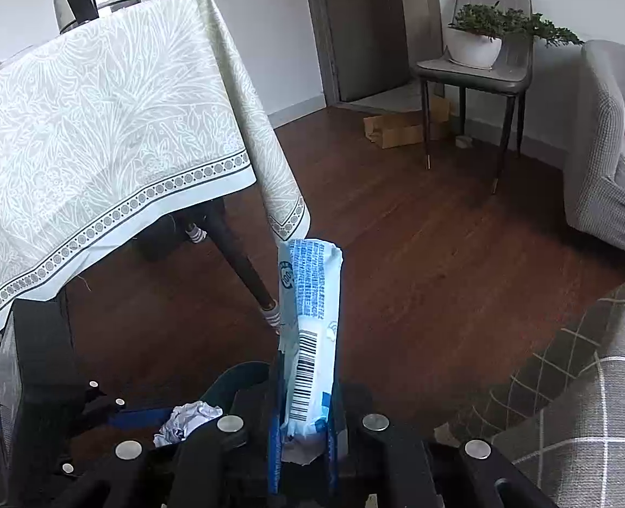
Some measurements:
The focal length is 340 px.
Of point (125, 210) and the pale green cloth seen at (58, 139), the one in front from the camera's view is the pale green cloth seen at (58, 139).
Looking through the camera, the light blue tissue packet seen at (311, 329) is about 4 inches away.
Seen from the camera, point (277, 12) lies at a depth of 62 inches.
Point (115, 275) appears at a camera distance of 42 inches.
